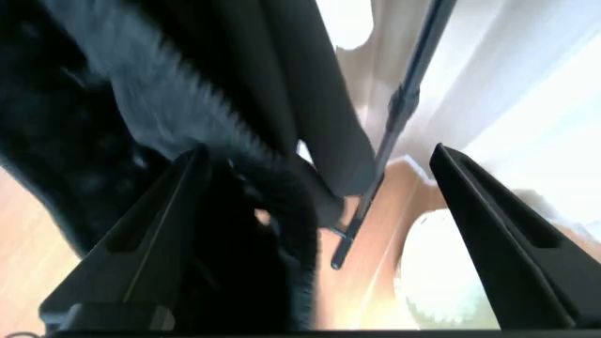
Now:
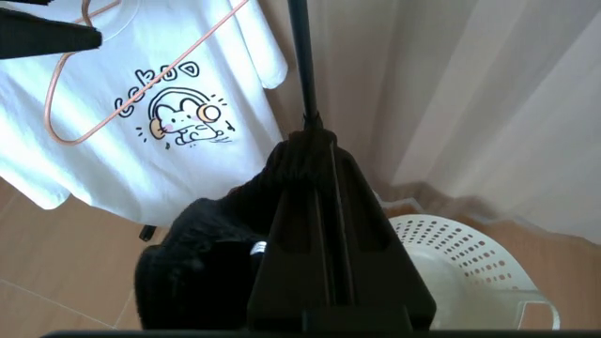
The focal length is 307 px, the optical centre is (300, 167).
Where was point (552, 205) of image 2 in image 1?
out of view
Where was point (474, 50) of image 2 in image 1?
out of view
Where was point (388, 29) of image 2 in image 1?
out of view
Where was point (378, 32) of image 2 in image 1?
out of view
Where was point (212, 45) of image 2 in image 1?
out of view
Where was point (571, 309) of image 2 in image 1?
out of view
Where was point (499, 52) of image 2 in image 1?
out of view
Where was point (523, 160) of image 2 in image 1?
out of view
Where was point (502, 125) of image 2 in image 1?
out of view
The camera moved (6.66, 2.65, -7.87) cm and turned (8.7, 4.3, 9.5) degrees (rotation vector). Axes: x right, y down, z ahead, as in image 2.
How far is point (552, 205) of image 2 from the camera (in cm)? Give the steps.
Match in image 1: out of view, so can't triangulate
Depth by eye ~ 96.3 cm
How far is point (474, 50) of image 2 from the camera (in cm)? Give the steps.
Match in image 1: out of view, so can't triangulate
Depth by eye ~ 56.9 cm
